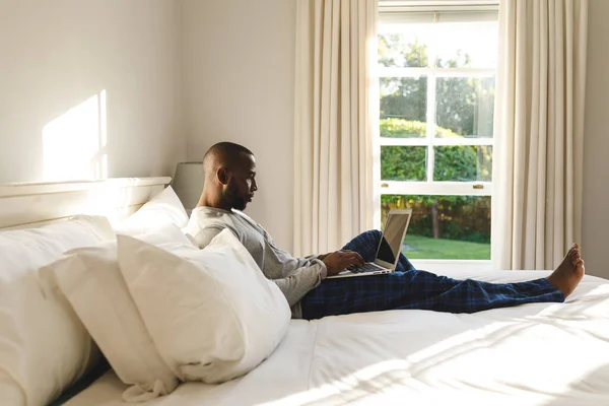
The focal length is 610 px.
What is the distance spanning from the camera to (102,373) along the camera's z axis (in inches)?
59.3

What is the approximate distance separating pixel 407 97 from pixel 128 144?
1944mm

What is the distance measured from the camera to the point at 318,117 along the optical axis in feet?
12.6

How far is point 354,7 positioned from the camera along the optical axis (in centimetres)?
381

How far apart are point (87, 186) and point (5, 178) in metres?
0.31

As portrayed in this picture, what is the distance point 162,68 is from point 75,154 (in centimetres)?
139

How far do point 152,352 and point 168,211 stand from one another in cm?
117

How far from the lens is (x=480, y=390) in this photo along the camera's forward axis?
1.25 metres

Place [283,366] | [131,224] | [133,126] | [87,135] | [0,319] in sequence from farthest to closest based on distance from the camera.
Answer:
[133,126] → [87,135] → [131,224] → [283,366] → [0,319]

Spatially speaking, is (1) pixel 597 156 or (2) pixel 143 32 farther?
(1) pixel 597 156

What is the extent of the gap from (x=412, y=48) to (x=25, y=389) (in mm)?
3474

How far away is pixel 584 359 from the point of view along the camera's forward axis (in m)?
1.42

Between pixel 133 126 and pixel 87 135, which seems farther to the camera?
pixel 133 126

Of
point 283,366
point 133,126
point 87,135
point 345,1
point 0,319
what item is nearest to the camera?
point 0,319

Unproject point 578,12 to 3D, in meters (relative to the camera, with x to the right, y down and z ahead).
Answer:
(1.70, -1.18, 3.79)

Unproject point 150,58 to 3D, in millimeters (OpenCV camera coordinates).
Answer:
(-846, -795, 3352)

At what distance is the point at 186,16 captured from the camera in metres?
3.97

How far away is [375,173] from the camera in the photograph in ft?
12.7

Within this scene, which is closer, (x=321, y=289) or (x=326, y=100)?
(x=321, y=289)

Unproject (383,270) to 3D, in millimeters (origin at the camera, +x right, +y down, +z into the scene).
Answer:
(282, 242, 2184)

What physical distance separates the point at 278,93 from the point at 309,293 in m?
2.12

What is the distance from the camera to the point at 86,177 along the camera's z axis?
242cm

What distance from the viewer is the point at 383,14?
4.03m
